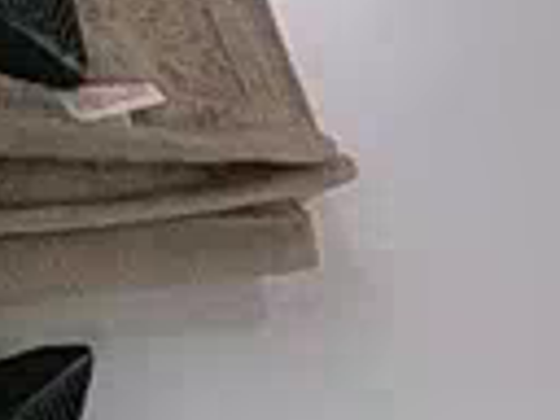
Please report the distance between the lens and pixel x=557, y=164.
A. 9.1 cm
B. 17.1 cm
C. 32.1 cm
C
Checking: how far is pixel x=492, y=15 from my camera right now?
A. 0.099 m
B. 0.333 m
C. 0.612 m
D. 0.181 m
B
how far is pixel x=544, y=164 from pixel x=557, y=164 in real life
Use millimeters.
7 mm.
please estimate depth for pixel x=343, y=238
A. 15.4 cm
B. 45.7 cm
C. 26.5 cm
C
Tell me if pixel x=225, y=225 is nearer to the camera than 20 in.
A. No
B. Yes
B
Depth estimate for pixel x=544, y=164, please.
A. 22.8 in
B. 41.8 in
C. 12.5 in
C
